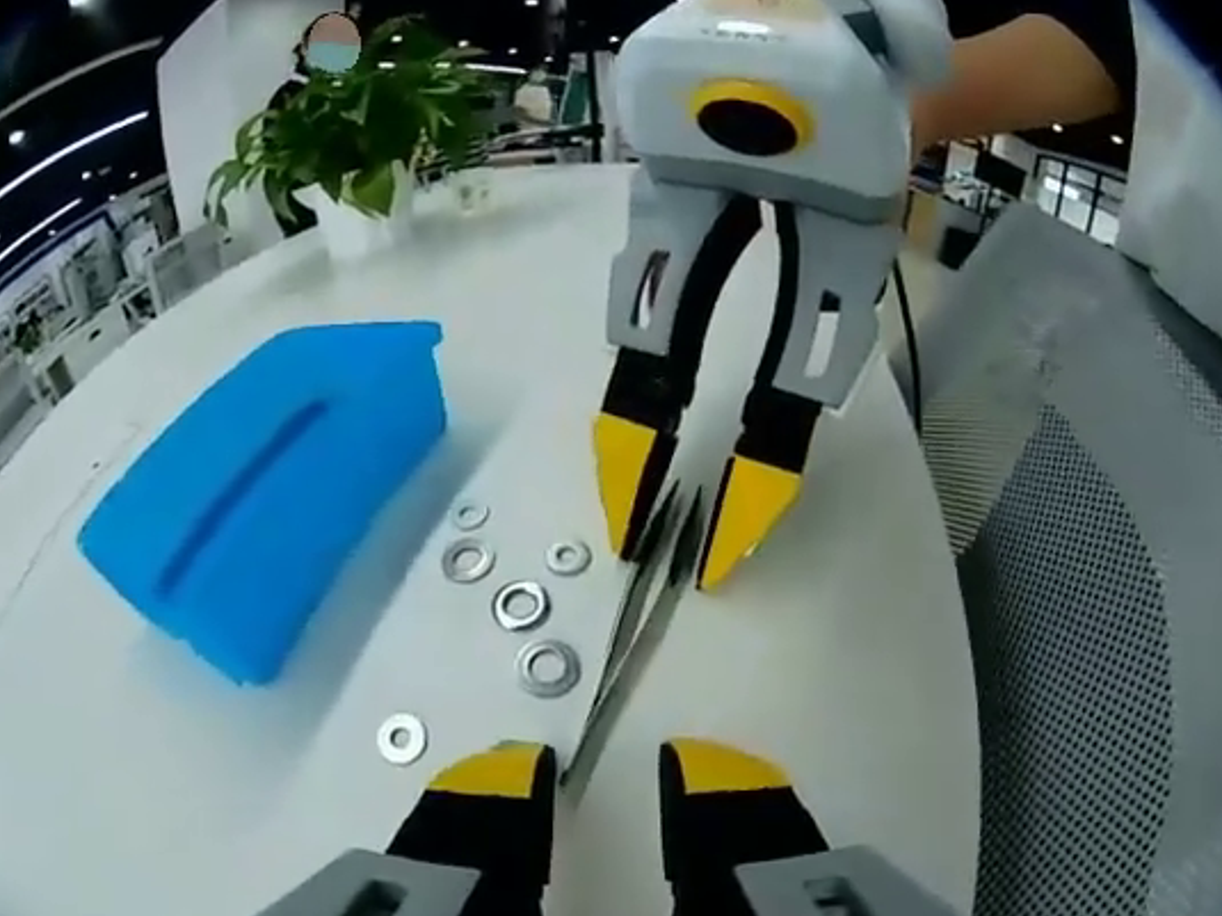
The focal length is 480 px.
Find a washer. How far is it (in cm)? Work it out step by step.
Pixel: (551, 672)
Edge pixels: (517, 669), (581, 669)
Size in pixels = 581 - 517 = 64 px
Real size ~ 1.9 cm
Distance = focal length * real size / size in pixels = 480 * 1.9 / 64 = 14.2 cm
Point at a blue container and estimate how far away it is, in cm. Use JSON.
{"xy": [277, 432], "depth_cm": 22.3}
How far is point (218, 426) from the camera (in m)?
0.186
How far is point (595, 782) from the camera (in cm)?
11.7
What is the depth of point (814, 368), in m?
0.125
